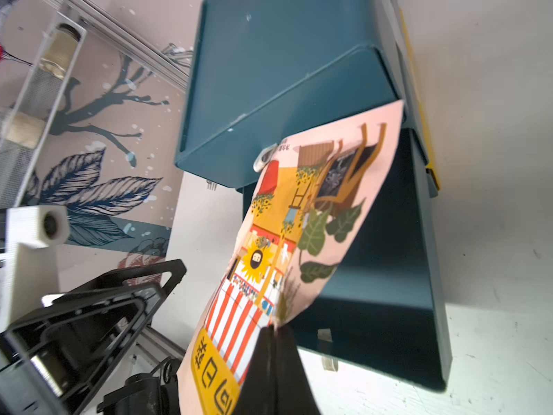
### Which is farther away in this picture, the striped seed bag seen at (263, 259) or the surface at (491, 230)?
The surface at (491, 230).

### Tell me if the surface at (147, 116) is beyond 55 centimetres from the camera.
Yes.

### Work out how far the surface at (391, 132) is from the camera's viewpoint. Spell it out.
Ten centimetres.

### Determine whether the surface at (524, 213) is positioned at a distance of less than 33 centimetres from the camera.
Yes.

